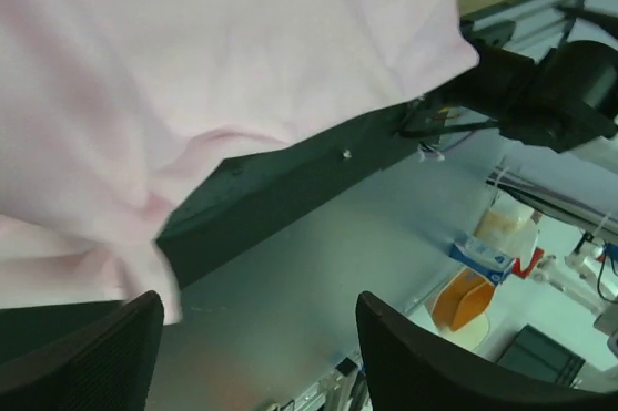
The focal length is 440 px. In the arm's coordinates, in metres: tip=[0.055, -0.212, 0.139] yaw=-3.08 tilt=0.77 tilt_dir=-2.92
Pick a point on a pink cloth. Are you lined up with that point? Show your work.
Pink cloth: at (83, 96)
Spot straight below the gripper: (97, 163)
Gap right in the picture ~ 0.009 m (as if seen from straight overhead; perspective puts the point's pixel left of the landing spot)
Gap up in the picture ~ 0.027 m
Picture right, in the arm's axes = (cos(yaw), sin(yaw)) = (cos(-3.08), sin(-3.08)) = (-0.998, -0.062)
Picture up, in the arm's axes = (-sin(yaw), cos(yaw)) = (0.062, -0.998)
Move = gap right * picture right + gap up * picture up = 0.009 * (-0.998, -0.062) + 0.027 * (0.062, -0.998) = (-0.007, -0.028) m
New position = tip + move = (0.055, -0.212) + (-0.007, -0.028) = (0.048, -0.240) m
Distance to move = sqrt((-0.007)**2 + (-0.028)**2) = 0.029 m
Lined up (within 0.02 m)? 0.029 >= 0.02, so no
